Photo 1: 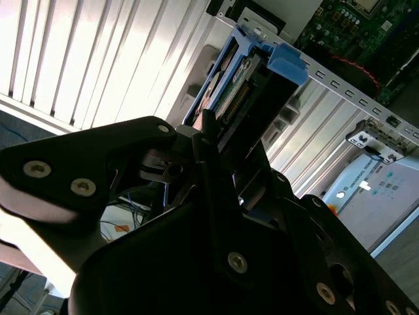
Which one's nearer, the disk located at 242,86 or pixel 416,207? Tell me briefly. Closer: the disk located at 242,86
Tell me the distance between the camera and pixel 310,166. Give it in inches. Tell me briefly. Approximately 21.8 inches.
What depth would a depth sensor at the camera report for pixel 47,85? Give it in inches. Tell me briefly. Roughly 19.0 inches.
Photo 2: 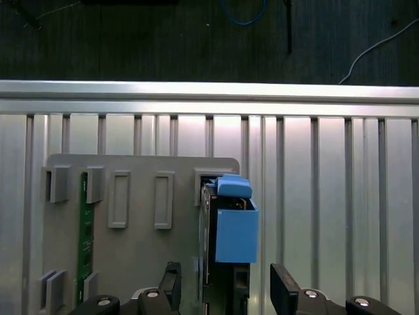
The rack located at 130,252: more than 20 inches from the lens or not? no
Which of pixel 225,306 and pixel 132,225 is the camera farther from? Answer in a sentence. The farther one is pixel 132,225.
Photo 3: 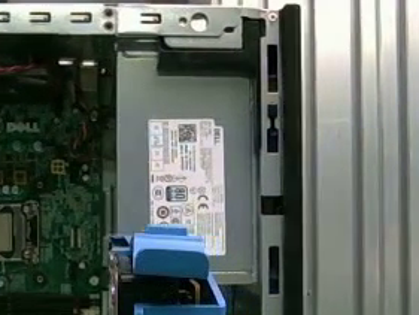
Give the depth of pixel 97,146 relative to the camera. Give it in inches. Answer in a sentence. It's 18.4 inches away.
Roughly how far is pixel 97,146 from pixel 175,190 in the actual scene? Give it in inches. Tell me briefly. Roughly 6.1 inches.
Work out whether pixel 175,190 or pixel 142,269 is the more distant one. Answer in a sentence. Pixel 175,190 is the farther one.
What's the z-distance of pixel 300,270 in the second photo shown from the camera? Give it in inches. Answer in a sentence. That's 11.3 inches.
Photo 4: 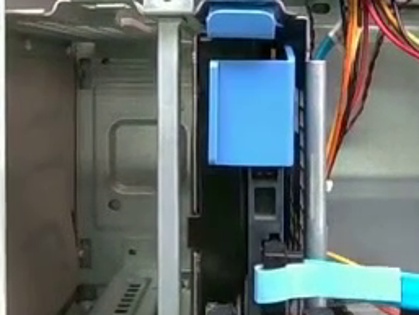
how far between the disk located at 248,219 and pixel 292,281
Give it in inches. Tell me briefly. Around 0.8 inches, point to point.
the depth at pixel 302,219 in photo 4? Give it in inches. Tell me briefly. Close to 6.7 inches.
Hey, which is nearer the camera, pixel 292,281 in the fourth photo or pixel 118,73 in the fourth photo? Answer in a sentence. Pixel 292,281 in the fourth photo is closest.
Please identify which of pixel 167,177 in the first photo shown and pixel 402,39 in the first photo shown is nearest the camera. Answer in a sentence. The closer one is pixel 167,177 in the first photo shown.
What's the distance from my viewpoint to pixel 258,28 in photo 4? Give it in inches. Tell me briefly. 6.0 inches, roughly.
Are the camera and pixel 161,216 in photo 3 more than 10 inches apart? yes
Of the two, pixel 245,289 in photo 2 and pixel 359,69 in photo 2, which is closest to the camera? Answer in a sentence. Pixel 245,289 in photo 2 is closest.
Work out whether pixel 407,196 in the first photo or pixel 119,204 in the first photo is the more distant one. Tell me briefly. pixel 119,204 in the first photo
